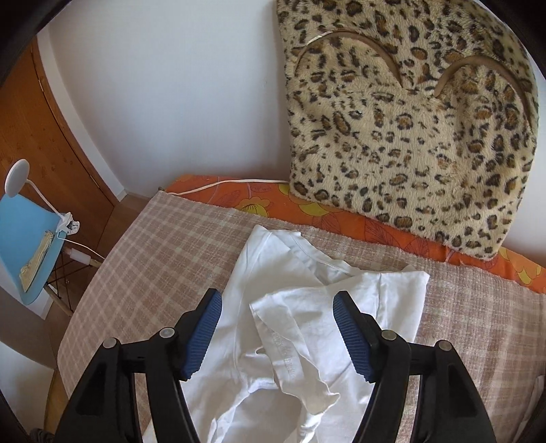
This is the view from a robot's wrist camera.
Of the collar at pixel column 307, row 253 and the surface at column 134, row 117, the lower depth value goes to the collar at pixel column 307, row 253.
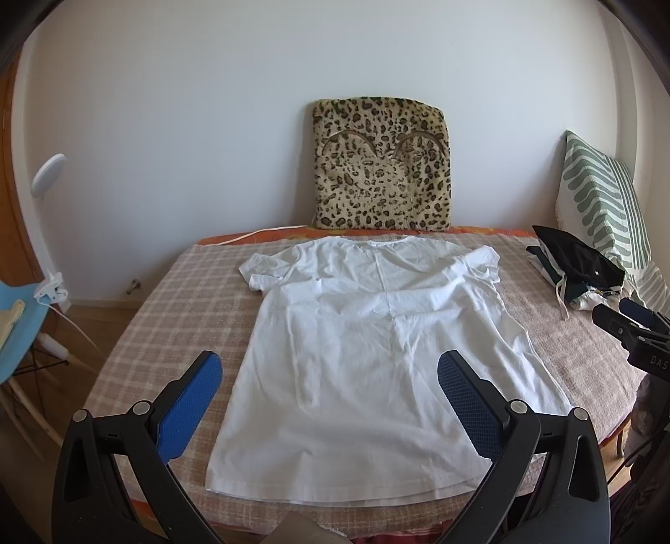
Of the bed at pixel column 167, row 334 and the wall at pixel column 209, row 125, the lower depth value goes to the bed.
